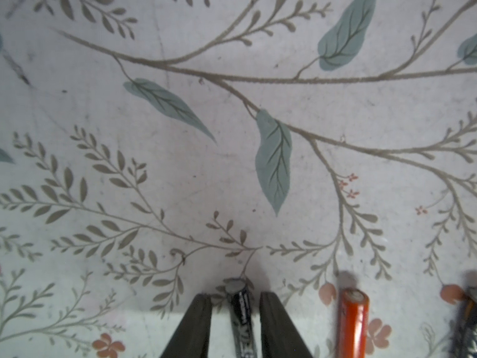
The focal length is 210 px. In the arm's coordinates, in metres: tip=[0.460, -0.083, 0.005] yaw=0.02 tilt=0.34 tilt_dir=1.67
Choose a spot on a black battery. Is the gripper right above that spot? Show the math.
Black battery: at (242, 321)
Where the gripper would land: (241, 303)
Offset right in the picture ≈ 0.001 m
Offset up in the picture ≈ -0.003 m
Picture right, in the arm's axes = (cos(yaw), sin(yaw)) = (cos(0.02), sin(0.02)) = (1.000, 0.020)
Picture up, in the arm's axes = (-sin(yaw), cos(yaw)) = (-0.020, 1.000)
Move = offset right × picture right + offset up × picture up = 0.001 × (1.000, 0.020) + (-0.003) × (-0.020, 1.000) = (0.001, -0.003) m
New position = tip + move = (0.460, -0.083) + (0.001, -0.003) = (0.461, -0.086) m
Length of the move = √(0.001² + (-0.003)²) = 0.003 m
Lined up (within 0.02 m)? 0.003 < 0.02, so yes
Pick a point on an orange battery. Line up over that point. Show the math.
Orange battery: at (352, 328)
Where the gripper would land: (241, 303)
Offset right in the picture ≈ 0.049 m
Offset up in the picture ≈ -0.007 m
Picture right, in the arm's axes = (cos(yaw), sin(yaw)) = (cos(0.02), sin(0.02)) = (1.000, 0.020)
Picture up, in the arm's axes = (-sin(yaw), cos(yaw)) = (-0.020, 1.000)
Move = offset right × picture right + offset up × picture up = 0.049 × (1.000, 0.020) + (-0.007) × (-0.020, 1.000) = (0.049, -0.006) m
New position = tip + move = (0.460, -0.083) + (0.049, -0.006) = (0.509, -0.089) m
Length of the move = √(0.049² + (-0.006)²) = 0.049 m
Lined up already (within 0.02 m)? 0.049 ≥ 0.02, so no
